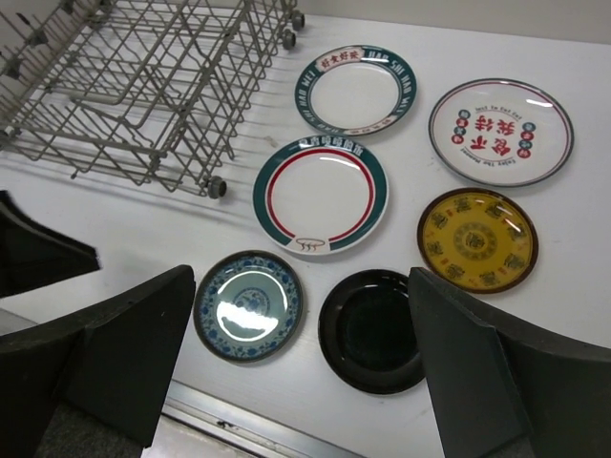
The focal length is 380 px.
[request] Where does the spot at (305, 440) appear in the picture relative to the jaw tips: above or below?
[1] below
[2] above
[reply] 1
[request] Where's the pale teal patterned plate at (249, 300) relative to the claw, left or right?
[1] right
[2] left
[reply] 2
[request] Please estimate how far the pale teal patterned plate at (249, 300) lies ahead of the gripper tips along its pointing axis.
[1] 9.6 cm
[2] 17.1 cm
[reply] 2
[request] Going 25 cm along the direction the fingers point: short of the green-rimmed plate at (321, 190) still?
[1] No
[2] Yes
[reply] 2
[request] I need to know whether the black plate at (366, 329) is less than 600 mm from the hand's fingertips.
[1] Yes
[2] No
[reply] 1
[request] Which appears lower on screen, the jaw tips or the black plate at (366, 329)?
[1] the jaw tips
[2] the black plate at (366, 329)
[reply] 2
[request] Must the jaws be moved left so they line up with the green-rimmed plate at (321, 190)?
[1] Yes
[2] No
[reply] 2
